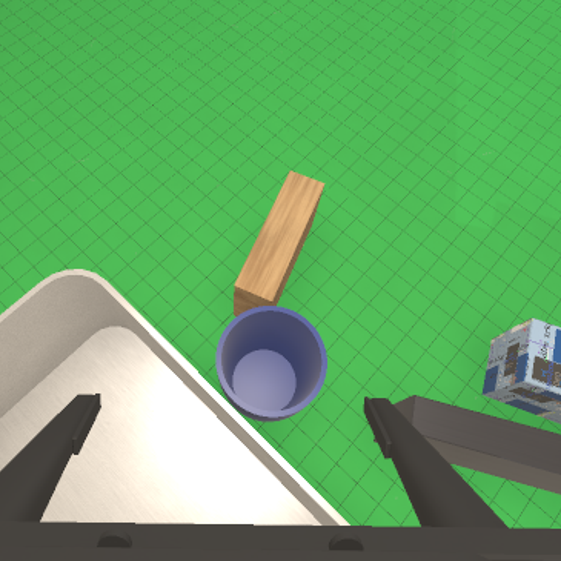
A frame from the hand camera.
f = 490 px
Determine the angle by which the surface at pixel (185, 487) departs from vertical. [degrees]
90 deg
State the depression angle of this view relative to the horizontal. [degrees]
68 deg
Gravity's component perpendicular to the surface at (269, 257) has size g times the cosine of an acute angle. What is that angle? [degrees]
0 deg
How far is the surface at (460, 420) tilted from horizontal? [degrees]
0 deg
